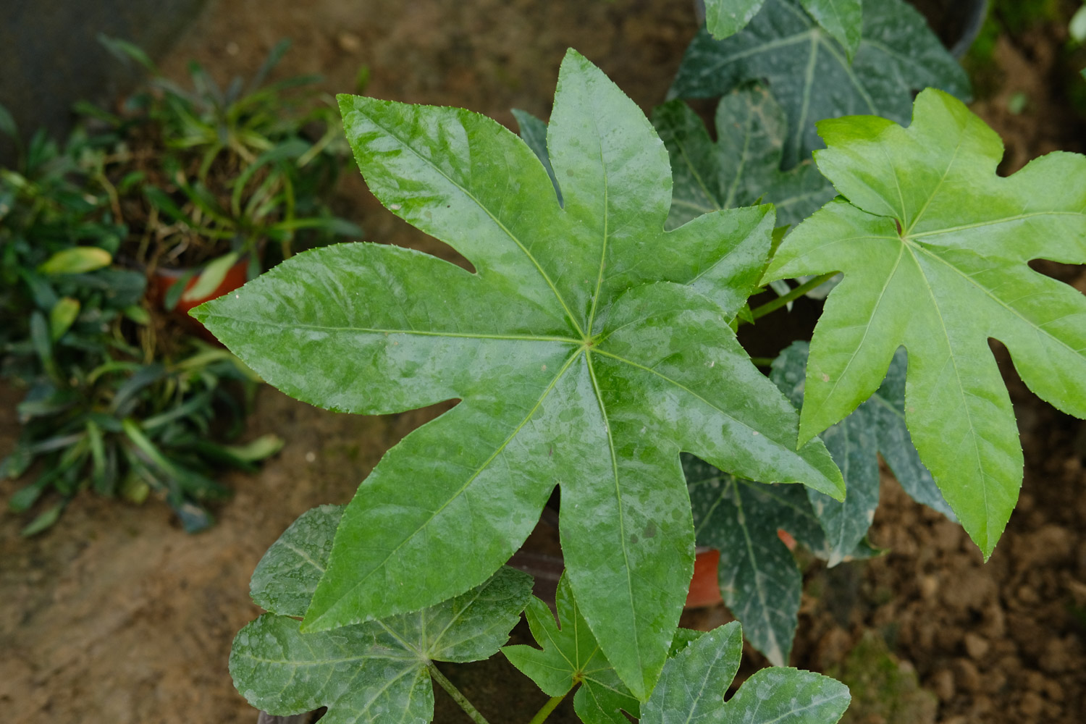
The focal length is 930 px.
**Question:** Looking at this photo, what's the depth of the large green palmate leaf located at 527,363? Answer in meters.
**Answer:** 0.351 meters.

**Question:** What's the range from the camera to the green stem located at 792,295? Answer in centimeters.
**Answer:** Roughly 41.9 centimeters from the viewpoint.

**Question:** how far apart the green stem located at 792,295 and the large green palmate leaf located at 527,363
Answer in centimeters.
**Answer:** 14.0 centimeters or so.

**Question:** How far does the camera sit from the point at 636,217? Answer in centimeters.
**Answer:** It's 35.2 centimeters away.

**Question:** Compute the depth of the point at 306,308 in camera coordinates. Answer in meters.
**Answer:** 0.328 meters from the camera.

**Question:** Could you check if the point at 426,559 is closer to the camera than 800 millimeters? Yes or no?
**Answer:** Yes.

